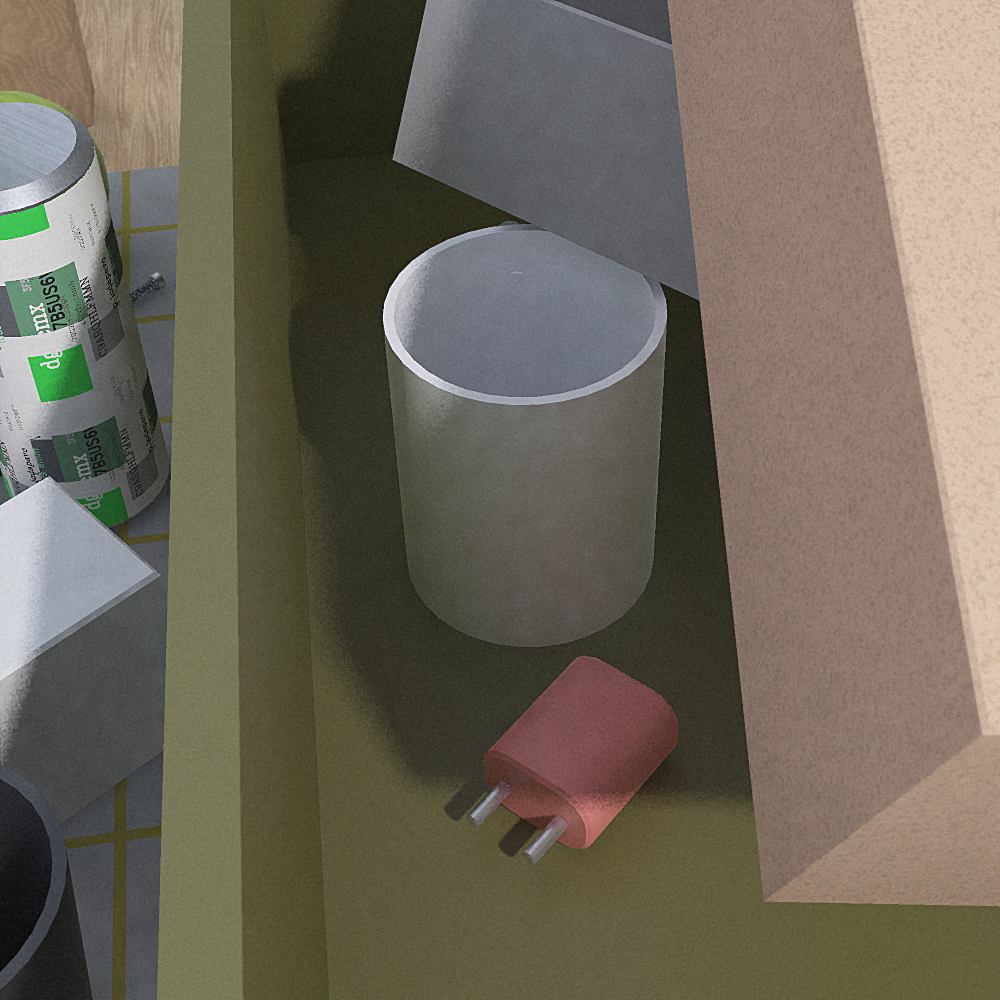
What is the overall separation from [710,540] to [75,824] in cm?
21.2

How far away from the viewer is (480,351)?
51.6cm

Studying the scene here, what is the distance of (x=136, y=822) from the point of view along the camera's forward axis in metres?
0.468

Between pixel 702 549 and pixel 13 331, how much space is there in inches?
8.65

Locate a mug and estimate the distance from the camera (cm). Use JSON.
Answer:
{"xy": [526, 473], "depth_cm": 45.2}

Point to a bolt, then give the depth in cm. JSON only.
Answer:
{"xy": [148, 287], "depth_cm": 63.0}

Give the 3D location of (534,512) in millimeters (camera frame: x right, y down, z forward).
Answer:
(10, 3, 462)

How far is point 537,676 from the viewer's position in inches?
19.54

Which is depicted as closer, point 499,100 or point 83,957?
point 83,957

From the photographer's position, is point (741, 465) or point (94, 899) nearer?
point (741, 465)

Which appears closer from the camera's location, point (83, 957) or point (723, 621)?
point (83, 957)

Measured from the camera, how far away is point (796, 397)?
287 millimetres

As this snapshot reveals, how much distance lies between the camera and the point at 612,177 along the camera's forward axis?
1.505 feet

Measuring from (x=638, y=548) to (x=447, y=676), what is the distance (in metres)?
0.069

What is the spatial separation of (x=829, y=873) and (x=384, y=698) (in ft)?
0.778

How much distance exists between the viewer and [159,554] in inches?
21.23

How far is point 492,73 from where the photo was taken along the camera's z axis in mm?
474

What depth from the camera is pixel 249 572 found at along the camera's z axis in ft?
1.075

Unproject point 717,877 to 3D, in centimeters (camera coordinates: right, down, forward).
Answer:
(5.8, 10.1, 44.7)
